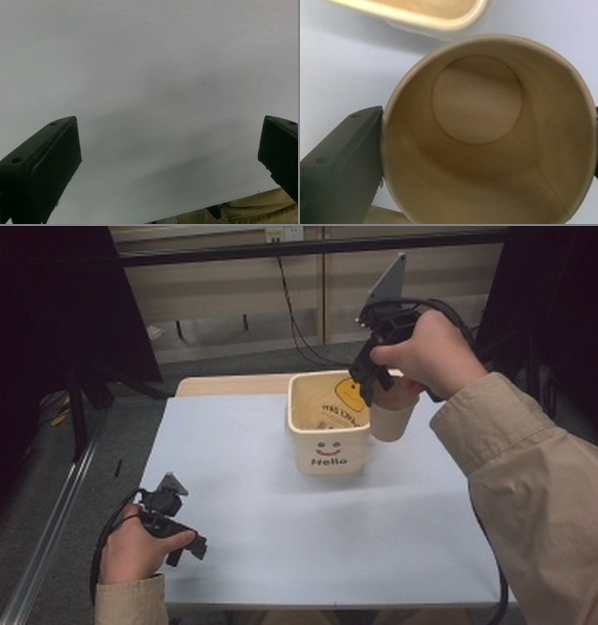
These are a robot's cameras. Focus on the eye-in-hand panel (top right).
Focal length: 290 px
Depth of the cup at (487, 139) from the viewer? [m]
About 0.184 m

i need the depth for the spot at pixel (594, 69)
[m]
About 0.352 m

Is the spot at pixel (499, 144) nearer to the point the photo was taken from than the spot at pixel (471, 184)?
Nope

